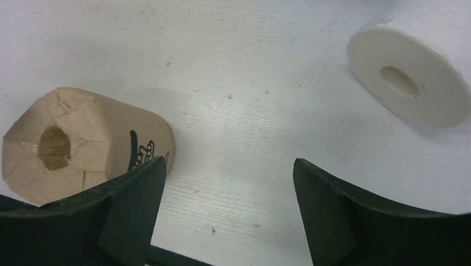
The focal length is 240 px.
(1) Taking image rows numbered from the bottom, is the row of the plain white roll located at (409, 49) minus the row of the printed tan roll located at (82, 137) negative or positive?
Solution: positive
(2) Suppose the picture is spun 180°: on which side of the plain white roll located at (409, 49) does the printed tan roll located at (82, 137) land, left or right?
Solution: right
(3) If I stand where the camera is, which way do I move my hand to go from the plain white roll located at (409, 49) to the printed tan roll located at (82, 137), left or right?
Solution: left
